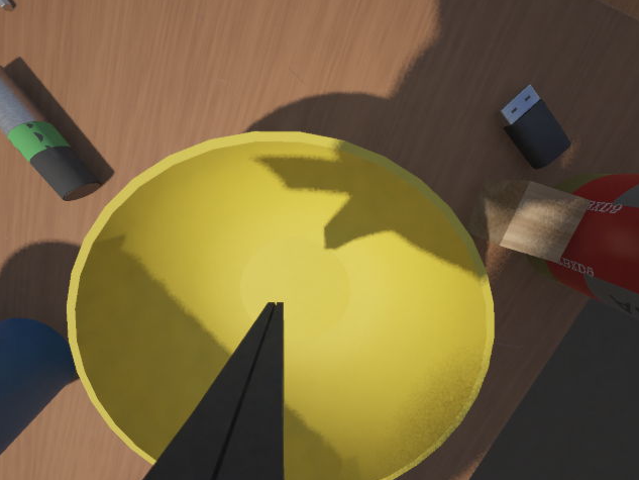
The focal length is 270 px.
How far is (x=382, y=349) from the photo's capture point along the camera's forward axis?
15.7cm

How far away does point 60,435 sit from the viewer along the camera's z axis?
19.2cm

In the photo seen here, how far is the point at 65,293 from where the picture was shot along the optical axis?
165 millimetres

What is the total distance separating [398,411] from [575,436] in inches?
20.06

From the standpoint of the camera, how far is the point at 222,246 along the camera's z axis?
0.148 metres

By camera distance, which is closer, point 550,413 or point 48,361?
point 48,361

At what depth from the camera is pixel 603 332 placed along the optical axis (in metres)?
0.430

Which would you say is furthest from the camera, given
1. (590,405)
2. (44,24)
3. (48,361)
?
(590,405)

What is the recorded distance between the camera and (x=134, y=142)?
0.143 m

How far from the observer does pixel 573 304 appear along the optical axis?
0.170m

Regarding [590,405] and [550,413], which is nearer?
[590,405]

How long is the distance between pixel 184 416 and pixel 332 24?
0.210 meters

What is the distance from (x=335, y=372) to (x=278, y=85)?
166 mm

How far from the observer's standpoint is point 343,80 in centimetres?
13.6

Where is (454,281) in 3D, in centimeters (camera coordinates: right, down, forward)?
(5.9, 1.8, 11.6)

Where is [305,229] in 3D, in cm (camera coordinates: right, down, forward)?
(-0.8, -0.6, 15.1)
